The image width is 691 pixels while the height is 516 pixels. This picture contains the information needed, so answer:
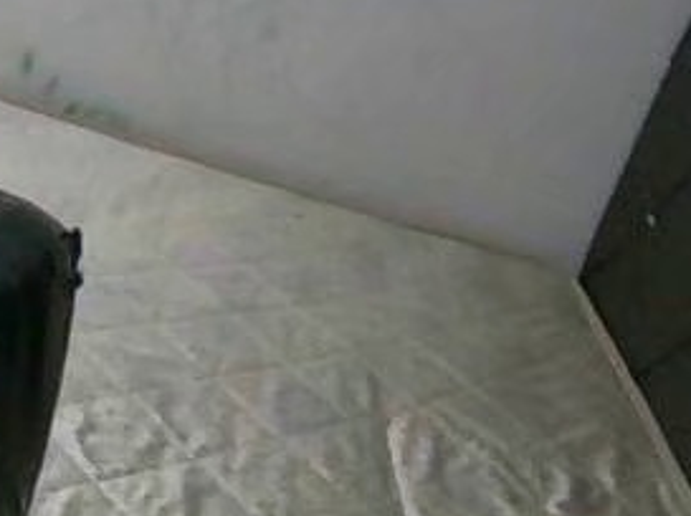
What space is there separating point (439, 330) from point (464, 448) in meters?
0.224

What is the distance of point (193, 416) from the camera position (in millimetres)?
857

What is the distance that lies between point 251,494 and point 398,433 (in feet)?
0.615

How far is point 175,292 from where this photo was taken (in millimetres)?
1036

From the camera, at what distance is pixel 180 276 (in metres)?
1.068

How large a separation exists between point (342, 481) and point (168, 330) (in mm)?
231

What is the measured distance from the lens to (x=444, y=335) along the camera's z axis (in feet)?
3.764

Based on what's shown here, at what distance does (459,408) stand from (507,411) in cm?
5.7

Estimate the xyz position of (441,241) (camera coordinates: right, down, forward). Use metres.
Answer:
(0.128, -0.023, 1.396)

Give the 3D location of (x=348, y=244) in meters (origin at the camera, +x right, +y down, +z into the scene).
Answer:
(0.003, -0.018, 1.285)

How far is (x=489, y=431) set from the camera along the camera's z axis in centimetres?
99.7

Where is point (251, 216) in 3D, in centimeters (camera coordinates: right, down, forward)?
(-11.5, -5.2, 126.9)

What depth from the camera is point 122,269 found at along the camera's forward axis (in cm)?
103.8

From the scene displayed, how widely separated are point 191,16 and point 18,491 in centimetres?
129.3

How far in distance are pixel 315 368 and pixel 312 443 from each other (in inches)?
4.85

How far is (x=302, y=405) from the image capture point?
928mm

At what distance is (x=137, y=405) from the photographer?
0.845 meters

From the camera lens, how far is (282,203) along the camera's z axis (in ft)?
4.371
